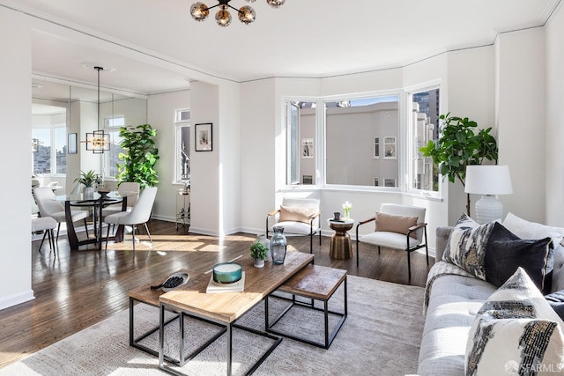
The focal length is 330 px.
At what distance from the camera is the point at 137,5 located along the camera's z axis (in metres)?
3.19

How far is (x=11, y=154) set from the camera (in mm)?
2996

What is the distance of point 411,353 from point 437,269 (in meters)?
0.69

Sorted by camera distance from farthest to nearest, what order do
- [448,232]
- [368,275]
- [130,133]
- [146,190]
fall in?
[130,133] > [146,190] > [368,275] > [448,232]

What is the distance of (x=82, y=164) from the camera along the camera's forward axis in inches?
243

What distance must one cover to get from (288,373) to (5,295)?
2.70 meters

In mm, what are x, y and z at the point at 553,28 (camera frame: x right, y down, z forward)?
(2686, -1576, 3244)

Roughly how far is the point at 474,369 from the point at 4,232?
367 cm

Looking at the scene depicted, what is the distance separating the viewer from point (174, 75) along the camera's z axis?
18.7 ft

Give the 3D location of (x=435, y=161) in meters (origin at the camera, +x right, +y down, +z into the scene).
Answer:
(1.93, -0.33, 4.11)

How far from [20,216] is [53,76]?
3617 millimetres

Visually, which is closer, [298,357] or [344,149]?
[298,357]

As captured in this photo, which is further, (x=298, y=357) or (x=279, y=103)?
(x=279, y=103)

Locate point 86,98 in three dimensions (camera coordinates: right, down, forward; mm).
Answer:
(-3736, -1720, 6285)

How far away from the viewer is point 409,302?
3.07 metres

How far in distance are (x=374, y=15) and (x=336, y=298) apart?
2.89 m

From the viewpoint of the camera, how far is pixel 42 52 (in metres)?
4.49

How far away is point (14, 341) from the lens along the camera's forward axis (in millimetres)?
2385

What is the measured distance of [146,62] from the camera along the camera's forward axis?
4.50 m

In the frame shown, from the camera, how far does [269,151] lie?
5840mm

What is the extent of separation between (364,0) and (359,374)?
3.12m

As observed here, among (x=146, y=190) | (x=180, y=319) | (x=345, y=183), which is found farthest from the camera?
(x=345, y=183)
